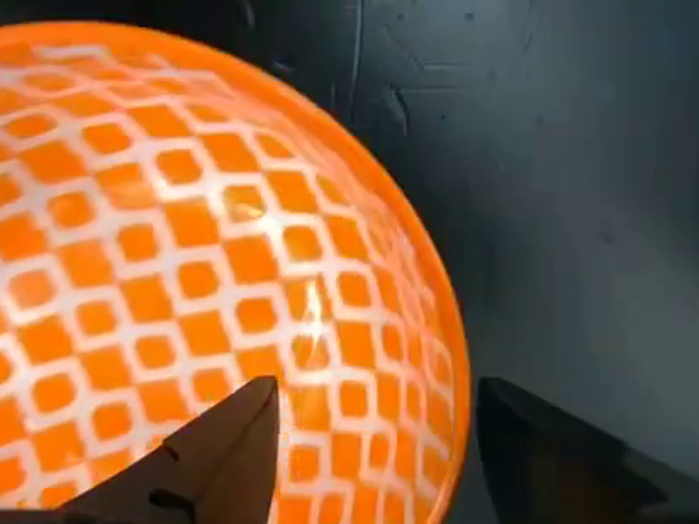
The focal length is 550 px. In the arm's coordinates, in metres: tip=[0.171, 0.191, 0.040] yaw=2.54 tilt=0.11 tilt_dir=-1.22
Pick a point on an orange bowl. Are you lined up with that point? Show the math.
Orange bowl: pixel (95, 234)
Where the gripper would land: (371, 374)
Offset right in the image ≈ -0.066 m
Offset up in the image ≈ 0.027 m
Image right, in the arm's axes = (cos(yaw), sin(yaw)) = (cos(2.54), sin(2.54)) = (-0.824, 0.566)
Image up, in the arm's axes = (-sin(yaw), cos(yaw)) = (-0.566, -0.824)
Move = offset right × image right + offset up × image up = -0.066 × (-0.824, 0.566) + 0.027 × (-0.566, -0.824) = (0.039, -0.060) m
New position = tip + move = (0.171, 0.191) + (0.039, -0.060) = (0.210, 0.131) m
Length of the move = √(0.039² + (-0.060)²) = 0.072 m
Lined up (within 0.02 m)? 0.072 ≥ 0.02, so no
